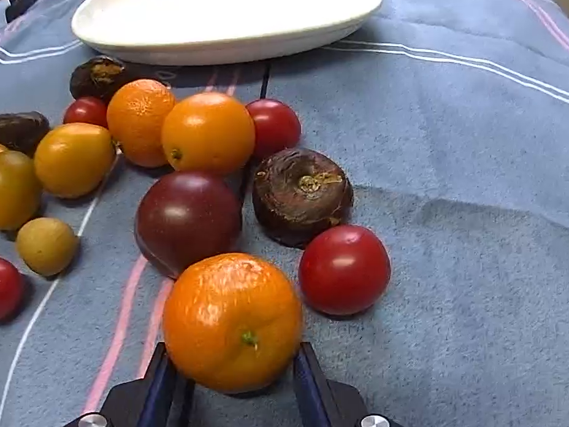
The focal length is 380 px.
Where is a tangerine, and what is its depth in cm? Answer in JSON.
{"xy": [231, 320], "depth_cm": 10.1}
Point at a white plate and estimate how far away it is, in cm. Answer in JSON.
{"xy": [234, 7], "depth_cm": 27.7}
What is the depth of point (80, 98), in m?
0.187
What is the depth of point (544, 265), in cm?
12.6
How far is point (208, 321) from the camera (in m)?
0.101
